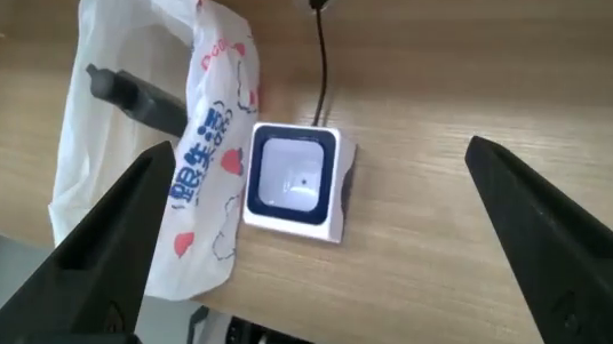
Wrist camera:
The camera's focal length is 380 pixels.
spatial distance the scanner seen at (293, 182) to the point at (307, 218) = 3.7cm.
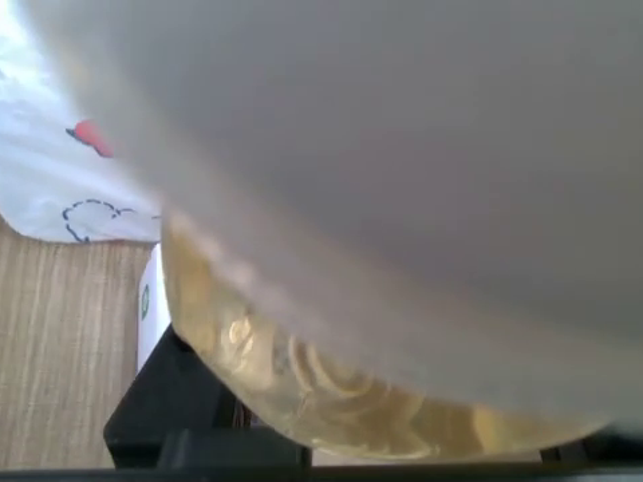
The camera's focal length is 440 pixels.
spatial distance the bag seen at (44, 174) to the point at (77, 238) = 4.0cm.
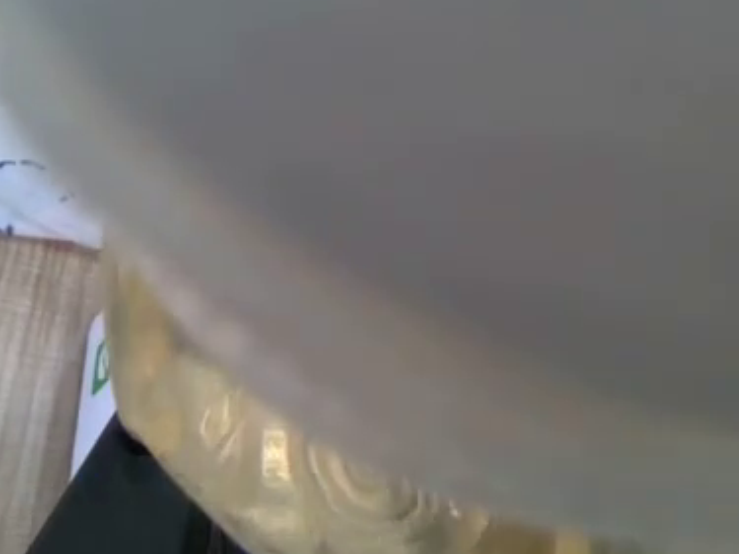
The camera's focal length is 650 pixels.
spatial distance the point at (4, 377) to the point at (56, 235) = 5.3cm.
